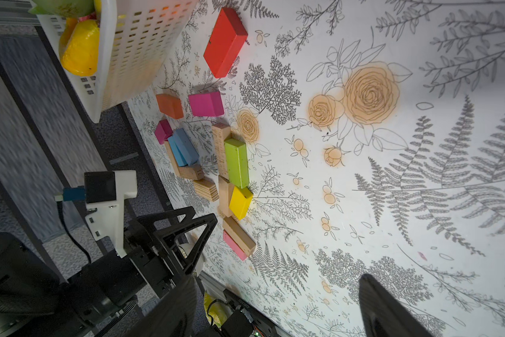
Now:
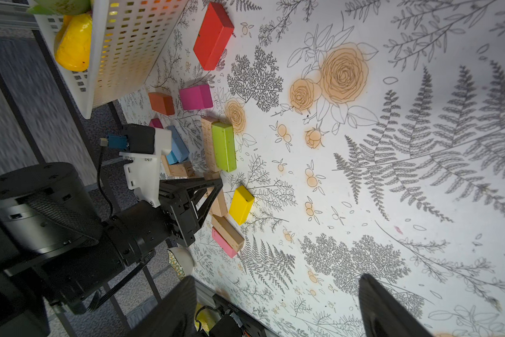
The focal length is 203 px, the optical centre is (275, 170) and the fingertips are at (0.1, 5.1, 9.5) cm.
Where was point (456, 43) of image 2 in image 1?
out of view
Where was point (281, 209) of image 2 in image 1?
[295, 221]
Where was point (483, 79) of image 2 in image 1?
out of view
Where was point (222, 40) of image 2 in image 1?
[234, 47]
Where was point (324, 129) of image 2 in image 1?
[345, 148]
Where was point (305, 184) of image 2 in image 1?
[322, 200]
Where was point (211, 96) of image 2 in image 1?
[222, 103]
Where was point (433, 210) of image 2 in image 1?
[463, 242]
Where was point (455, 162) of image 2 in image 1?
[493, 198]
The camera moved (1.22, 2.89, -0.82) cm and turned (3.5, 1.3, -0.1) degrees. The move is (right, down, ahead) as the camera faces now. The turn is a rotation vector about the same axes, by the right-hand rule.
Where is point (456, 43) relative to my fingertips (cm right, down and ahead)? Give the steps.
Same point in image 1: out of view, so can't triangulate
Depth: about 11.8 cm
Right of the camera: about 10.6 cm
Down from the camera: about -7.0 cm
From the fingertips = (right, down, depth) - fingertips = (10.6, -7.0, 11.8) - (0.1, 5.1, 9.5) = (10.5, -12.1, 2.3) cm
Between the fingers? no
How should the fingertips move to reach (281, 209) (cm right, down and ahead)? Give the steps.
Same point in image 1: (295, 221)
Lens distortion: small
Without the rotation = (295, 221) rotated by (-3.5, -1.3, 0.1) degrees = (291, 234)
Shift in y = 234 - 209 = 25 px
Pixels from centre = 234 - 170 = 64 px
Depth = (focal length * move down - pixels from centre * move ahead) / shift = (203 * 2.89 - 64 * (-0.82)) / 25 = (586.67 - (-52.48)) / 25 = 639.15 / 25 = 25.6 cm
Right of the camera: about 0.7 cm
Down from the camera: about 4.5 cm
From the fingertips = (right, down, depth) - fingertips = (0.7, 4.5, 25.6) - (0.1, 5.1, 9.5) = (0.6, -0.6, 16.1) cm
Between the fingers? no
